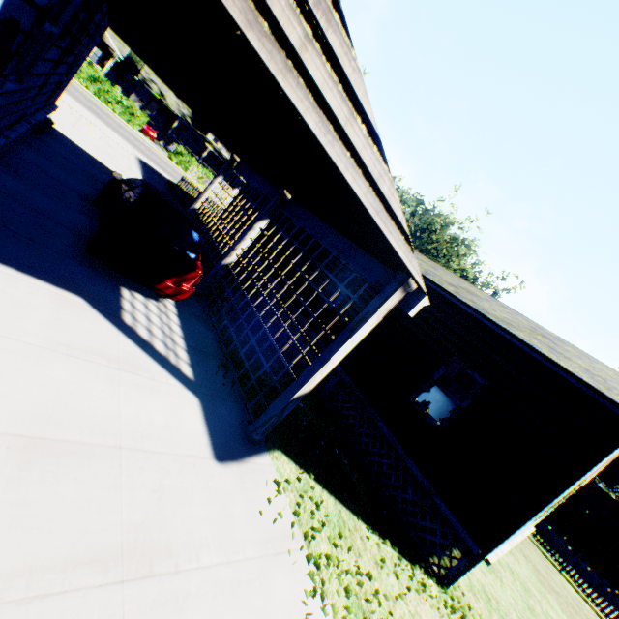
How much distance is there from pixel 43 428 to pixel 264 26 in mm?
3905

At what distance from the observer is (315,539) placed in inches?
177

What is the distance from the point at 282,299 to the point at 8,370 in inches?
387

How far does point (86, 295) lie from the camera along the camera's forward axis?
500 centimetres

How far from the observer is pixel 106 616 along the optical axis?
227 centimetres

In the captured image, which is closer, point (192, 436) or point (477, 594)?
point (192, 436)

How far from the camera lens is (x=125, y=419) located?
371 centimetres

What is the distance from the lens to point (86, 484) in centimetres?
286

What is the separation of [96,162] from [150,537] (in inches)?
517

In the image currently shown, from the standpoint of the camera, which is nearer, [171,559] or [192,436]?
[171,559]

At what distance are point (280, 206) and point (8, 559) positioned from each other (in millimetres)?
7681

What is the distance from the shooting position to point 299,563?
3.94 meters

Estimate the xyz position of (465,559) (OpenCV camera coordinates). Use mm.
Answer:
(2993, 4790, 5930)

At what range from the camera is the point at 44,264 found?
4832 mm

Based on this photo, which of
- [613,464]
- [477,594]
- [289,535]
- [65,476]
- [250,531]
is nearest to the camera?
[65,476]

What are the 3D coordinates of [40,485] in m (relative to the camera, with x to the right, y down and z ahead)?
(-2.26, 1.47, 2.59)

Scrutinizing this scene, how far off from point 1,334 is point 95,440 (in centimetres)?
159

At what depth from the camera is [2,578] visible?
6.72 feet

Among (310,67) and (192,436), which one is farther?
(192,436)

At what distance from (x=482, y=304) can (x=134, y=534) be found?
836 centimetres

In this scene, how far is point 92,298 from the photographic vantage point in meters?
5.06

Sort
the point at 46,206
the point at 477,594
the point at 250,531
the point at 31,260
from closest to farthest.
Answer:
the point at 250,531 → the point at 31,260 → the point at 46,206 → the point at 477,594

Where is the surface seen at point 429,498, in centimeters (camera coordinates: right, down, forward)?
(264, 414, 678)
